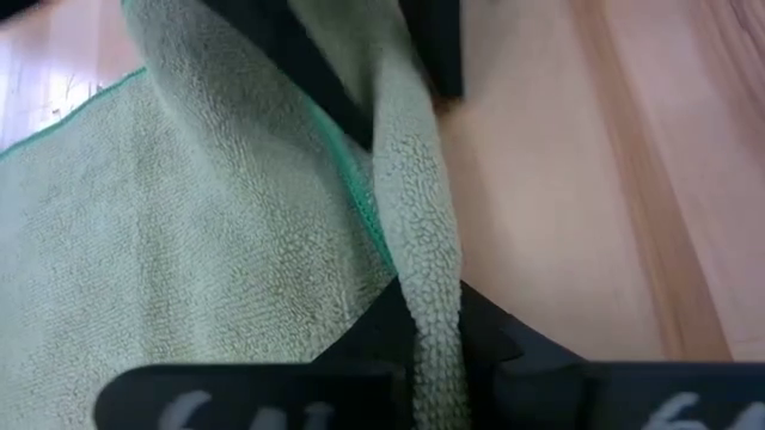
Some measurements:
1. In which vertical direction, as seen in the image, should the gripper move to get closer to the teal stitched hem at pixel (25, 142)?
Up.
2. In comparison with the sage green towel at pixel (189, 255), is the teal stitched hem at pixel (25, 142) positioned left or right in the photo?
Left.
3. Image-space vertical direction needed to move the sage green towel at pixel (189, 255) onto the teal stitched hem at pixel (25, 142): up or down?
Up.
